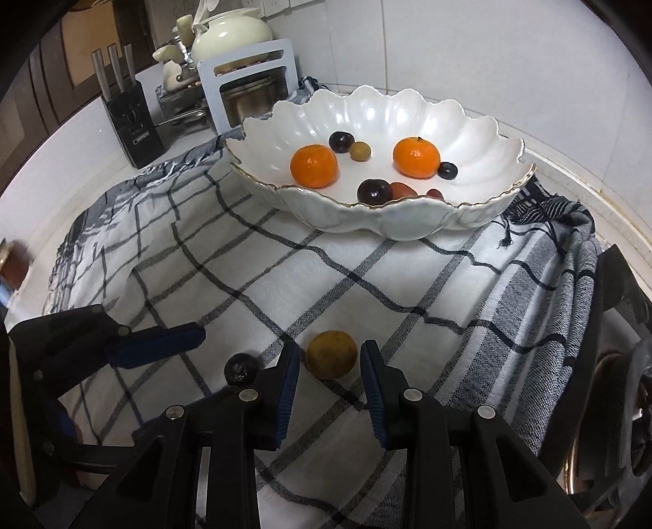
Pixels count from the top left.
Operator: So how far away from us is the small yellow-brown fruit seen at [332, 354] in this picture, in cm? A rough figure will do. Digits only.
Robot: 12
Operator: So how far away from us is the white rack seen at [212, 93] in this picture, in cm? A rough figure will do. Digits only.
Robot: 28
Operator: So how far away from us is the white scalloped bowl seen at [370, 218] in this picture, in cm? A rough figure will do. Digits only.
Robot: 13
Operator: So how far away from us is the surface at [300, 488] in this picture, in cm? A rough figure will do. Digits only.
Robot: 9
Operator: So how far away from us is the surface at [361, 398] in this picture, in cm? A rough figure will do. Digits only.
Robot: 12
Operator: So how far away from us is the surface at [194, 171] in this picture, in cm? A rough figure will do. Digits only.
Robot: 30
